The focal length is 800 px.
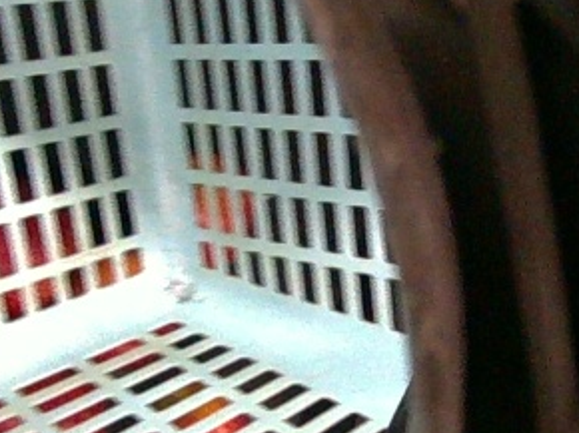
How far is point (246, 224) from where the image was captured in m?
0.35

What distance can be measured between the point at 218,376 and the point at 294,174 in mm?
85

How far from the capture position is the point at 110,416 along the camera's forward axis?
0.30m

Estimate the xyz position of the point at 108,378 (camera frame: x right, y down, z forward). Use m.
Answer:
(-0.070, 0.064, 0.326)

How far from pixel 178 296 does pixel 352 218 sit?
0.10 m

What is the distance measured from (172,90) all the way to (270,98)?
5.6 cm

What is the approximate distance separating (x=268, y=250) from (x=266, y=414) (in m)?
0.07

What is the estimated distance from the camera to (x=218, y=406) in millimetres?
306

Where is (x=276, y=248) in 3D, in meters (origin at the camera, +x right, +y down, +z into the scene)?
(-0.005, 0.013, 0.339)

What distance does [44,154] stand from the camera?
0.33 metres

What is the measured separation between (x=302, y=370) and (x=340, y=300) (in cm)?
3.3

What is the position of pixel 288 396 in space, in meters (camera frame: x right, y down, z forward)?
(0.000, 0.068, 0.307)

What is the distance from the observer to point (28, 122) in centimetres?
31.5

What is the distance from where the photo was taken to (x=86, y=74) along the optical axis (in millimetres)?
334

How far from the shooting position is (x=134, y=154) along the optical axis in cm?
35.9

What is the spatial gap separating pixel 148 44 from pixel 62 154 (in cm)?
5.8

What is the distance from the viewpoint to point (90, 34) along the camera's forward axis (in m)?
0.33

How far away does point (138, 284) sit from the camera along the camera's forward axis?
36.6cm
